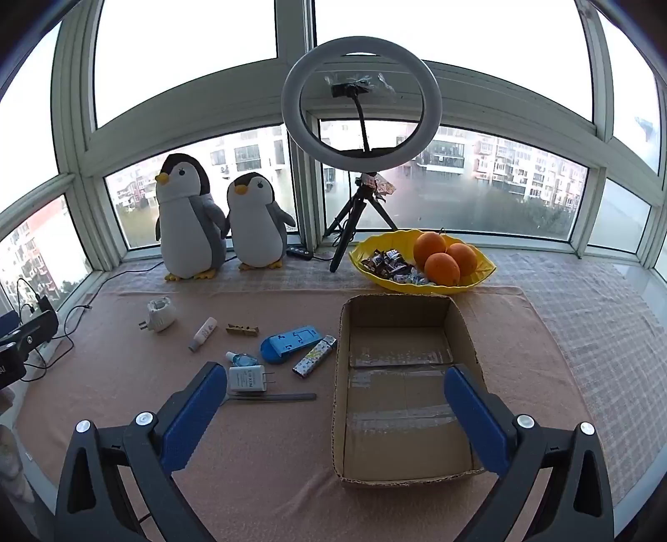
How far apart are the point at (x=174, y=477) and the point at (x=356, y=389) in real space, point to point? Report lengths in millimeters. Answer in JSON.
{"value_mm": 276}
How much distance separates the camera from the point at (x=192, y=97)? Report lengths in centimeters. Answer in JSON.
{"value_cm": 40.3}
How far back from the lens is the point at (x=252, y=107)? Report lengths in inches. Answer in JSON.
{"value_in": 16.9}
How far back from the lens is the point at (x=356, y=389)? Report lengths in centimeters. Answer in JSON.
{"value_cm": 30.9}
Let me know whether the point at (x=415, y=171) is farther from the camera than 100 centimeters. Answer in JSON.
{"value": false}
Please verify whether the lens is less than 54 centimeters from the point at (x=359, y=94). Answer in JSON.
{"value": true}
